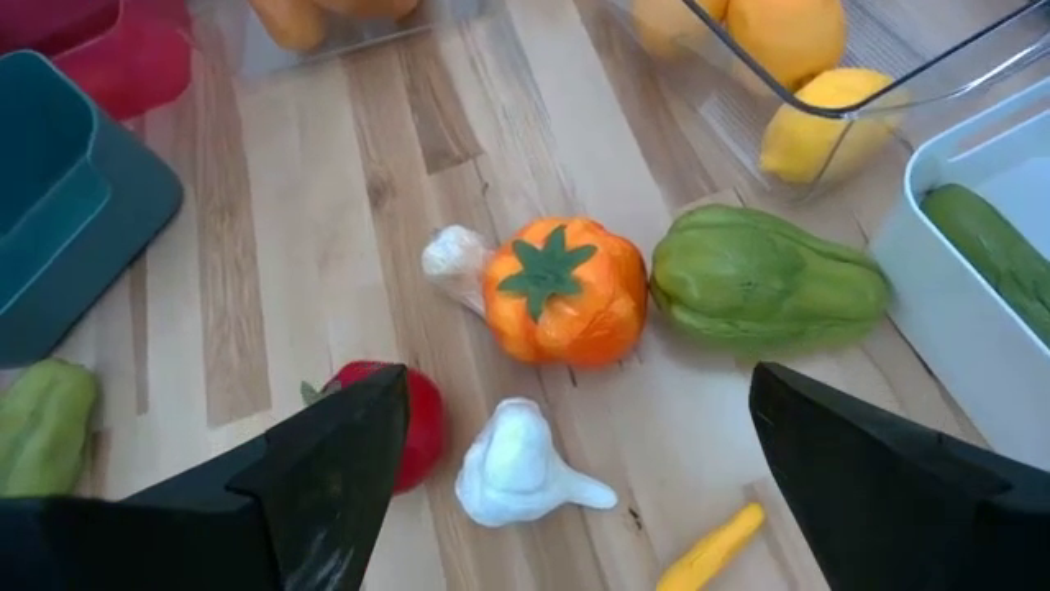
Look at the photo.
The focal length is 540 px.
- Is the orange pumpkin found to the left or right of the green squash in this wrist-cam image?
- Left.
- Looking at the gripper camera image, is the green squash narrower than 130 mm? Return a boolean.
- True
